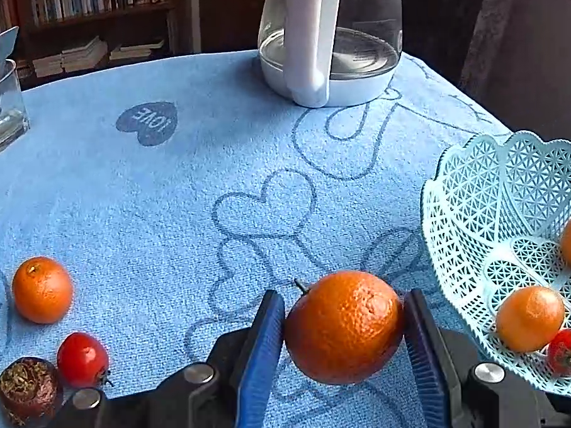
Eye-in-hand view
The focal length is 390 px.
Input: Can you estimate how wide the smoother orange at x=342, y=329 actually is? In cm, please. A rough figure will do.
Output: 4 cm
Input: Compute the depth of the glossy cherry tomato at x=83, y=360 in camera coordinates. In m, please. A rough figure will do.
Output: 0.14 m
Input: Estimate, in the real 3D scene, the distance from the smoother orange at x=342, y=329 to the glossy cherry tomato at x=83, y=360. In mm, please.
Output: 138 mm
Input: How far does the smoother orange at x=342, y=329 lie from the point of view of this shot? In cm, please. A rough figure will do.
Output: 10 cm
